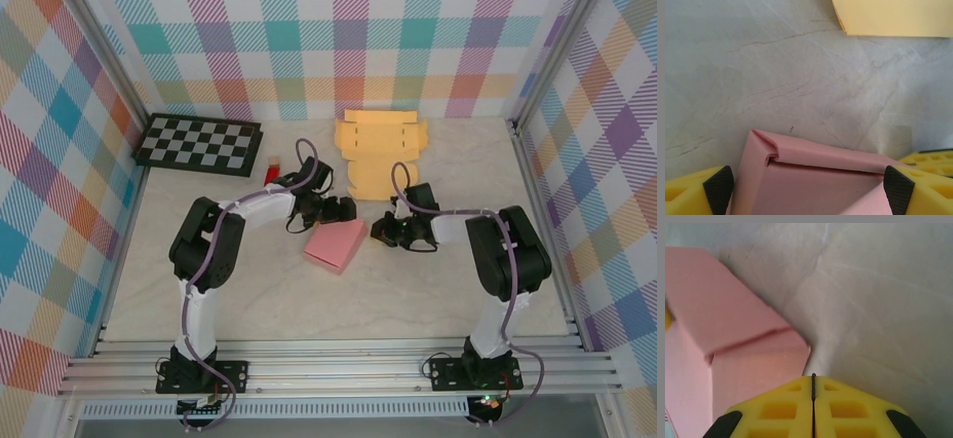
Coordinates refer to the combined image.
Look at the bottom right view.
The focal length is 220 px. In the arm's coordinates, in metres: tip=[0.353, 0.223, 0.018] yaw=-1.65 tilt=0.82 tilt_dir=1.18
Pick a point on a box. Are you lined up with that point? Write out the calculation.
Box: at (718, 316)
Spot straight below the gripper: (825, 380)
Offset right in the image ≈ -0.035 m
Offset up in the image ≈ 0.030 m
Image right, in the arm's axes = (cos(yaw), sin(yaw)) = (cos(-1.65), sin(-1.65)) = (-0.079, -0.997)
Image up, in the arm's axes = (-sin(yaw), cos(yaw)) = (0.997, -0.079)
Move = offset right × image right + offset up × image up = -0.035 × (-0.079, -0.997) + 0.030 × (0.997, -0.079) = (0.033, 0.033) m
Goal = tip + move = (0.353, 0.223) + (0.033, 0.033) = (0.386, 0.256) m
Length of the move = √(0.033² + 0.033²) = 0.047 m
Lined up (within 0.02 m)? 0.047 ≥ 0.02, so no
